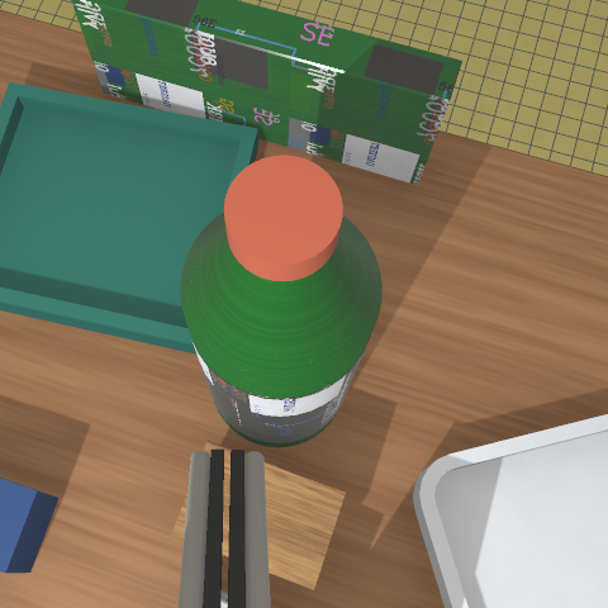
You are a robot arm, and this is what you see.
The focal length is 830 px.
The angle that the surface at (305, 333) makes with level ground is 64 deg.
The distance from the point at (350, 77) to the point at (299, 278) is 6.9 inches.
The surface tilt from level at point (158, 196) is 0 deg.
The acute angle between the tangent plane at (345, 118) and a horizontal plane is 90 deg.
